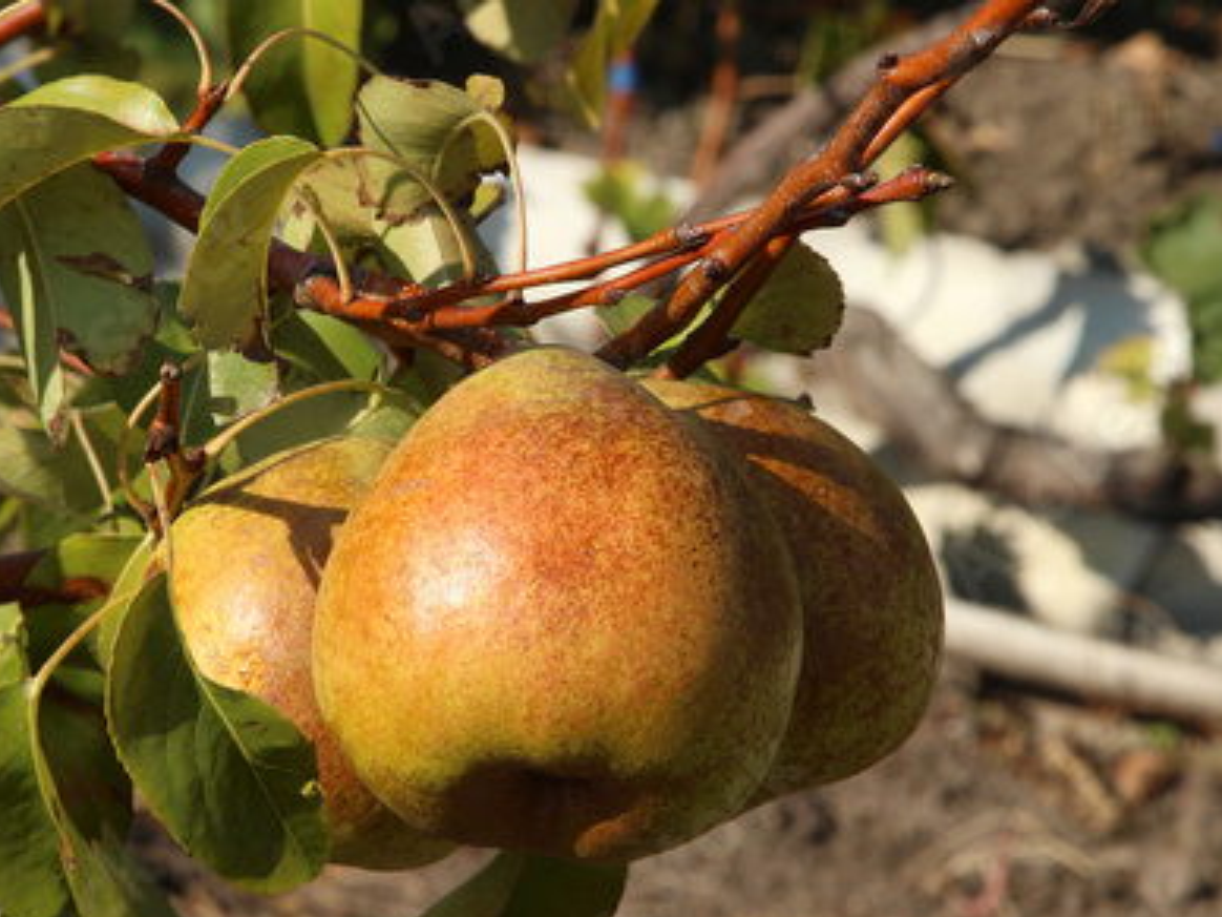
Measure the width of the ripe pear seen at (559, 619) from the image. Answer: The ripe pear seen at (559, 619) is approximately 8.1 cm in width.
